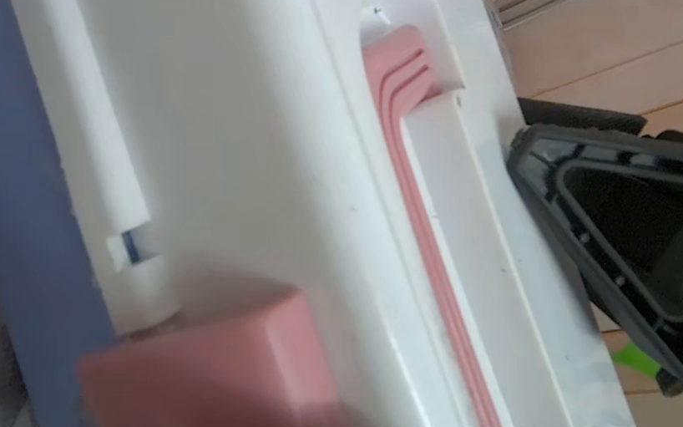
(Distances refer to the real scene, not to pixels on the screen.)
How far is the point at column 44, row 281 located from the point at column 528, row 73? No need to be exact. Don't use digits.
Eight hundred twenty-four millimetres
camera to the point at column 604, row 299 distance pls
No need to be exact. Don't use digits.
One hundred ninety-five millimetres
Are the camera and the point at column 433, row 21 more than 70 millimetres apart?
Yes
